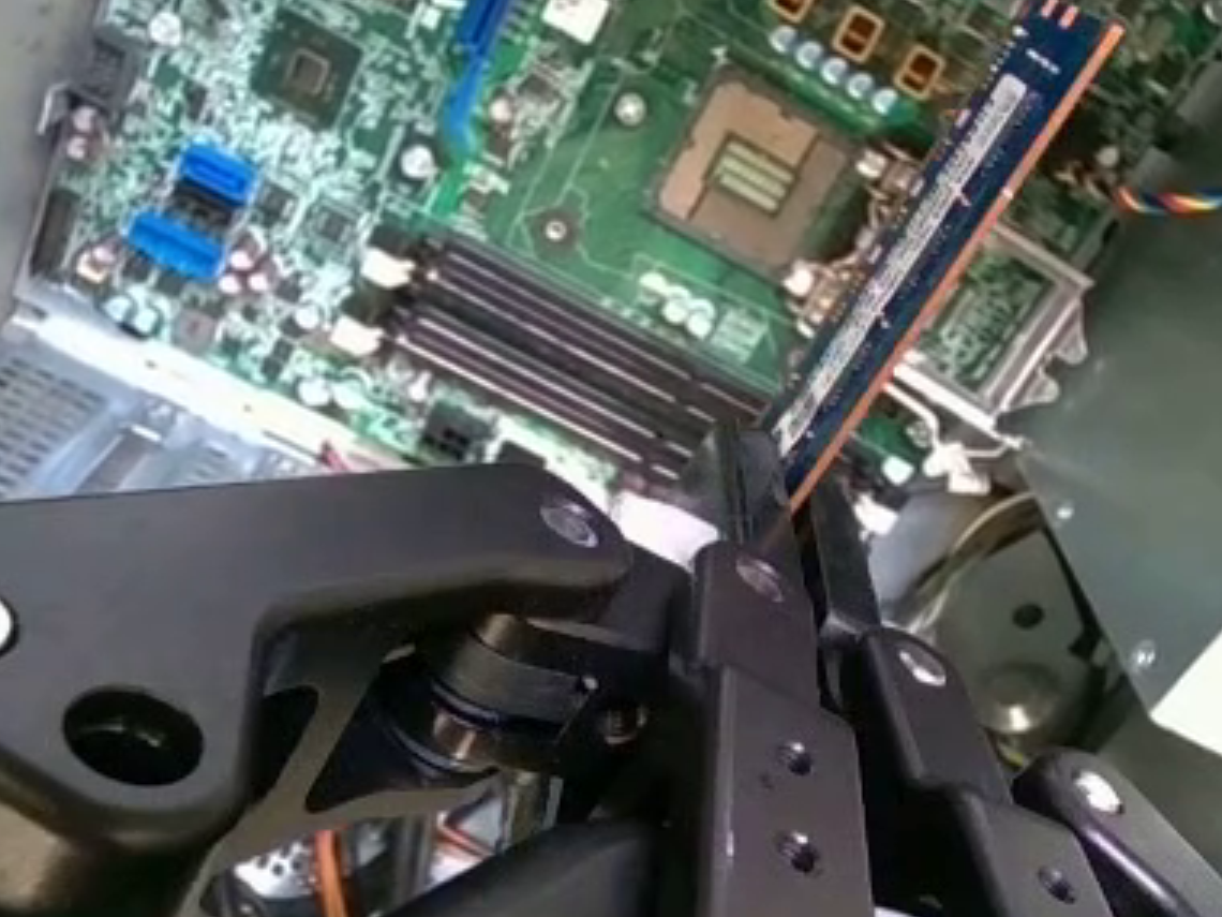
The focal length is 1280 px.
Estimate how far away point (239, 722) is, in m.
0.070
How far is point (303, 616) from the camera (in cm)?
8.2
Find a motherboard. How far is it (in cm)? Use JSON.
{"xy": [503, 111], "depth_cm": 31.1}
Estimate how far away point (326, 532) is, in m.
0.090
